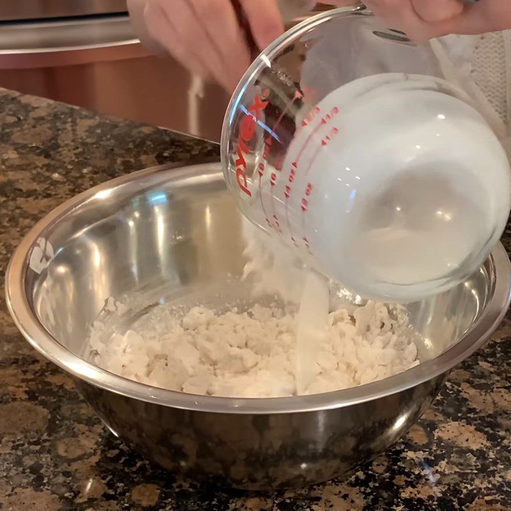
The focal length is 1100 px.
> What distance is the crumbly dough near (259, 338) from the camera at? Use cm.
57.6 cm
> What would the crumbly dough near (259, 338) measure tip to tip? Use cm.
16.1 cm
